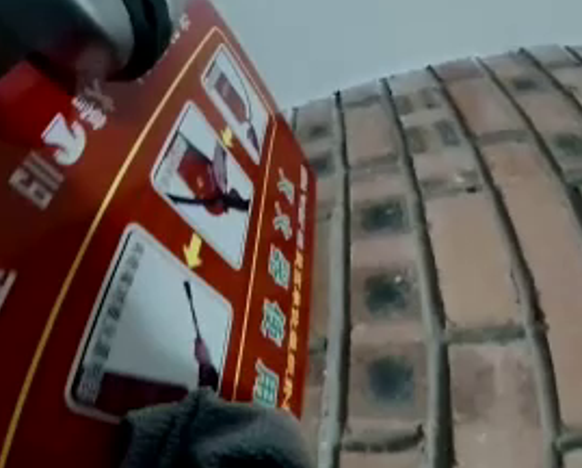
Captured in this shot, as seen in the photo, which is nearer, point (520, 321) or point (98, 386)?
point (98, 386)

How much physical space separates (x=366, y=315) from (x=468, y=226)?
10.0cm

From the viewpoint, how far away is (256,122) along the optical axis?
0.725ft

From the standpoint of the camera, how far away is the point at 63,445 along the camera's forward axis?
5.4 cm

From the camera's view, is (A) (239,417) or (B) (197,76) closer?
(A) (239,417)

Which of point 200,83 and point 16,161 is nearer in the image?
point 16,161

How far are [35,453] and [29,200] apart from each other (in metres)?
0.061

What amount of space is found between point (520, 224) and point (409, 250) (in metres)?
0.081

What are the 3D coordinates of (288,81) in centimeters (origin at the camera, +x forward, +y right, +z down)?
(44.6, 0.1, -20.5)

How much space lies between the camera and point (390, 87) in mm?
406

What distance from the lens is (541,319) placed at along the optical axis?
0.557ft

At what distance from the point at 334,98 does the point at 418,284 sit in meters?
0.309

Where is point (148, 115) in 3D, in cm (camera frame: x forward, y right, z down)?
(12.1, -5.3, -4.7)

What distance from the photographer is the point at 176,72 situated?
0.147m

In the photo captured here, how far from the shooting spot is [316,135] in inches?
15.52

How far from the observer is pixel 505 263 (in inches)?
7.99

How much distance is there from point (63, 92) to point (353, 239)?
21.9 cm

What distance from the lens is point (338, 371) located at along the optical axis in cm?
19.5

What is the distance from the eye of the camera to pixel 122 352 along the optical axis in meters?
0.079

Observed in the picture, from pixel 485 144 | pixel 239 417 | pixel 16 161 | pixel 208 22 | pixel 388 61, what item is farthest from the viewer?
pixel 388 61

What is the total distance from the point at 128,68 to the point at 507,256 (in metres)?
0.229

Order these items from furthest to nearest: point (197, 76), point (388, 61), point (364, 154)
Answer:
1. point (388, 61)
2. point (364, 154)
3. point (197, 76)

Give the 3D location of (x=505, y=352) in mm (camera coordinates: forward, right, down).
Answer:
(166, 124, 59)
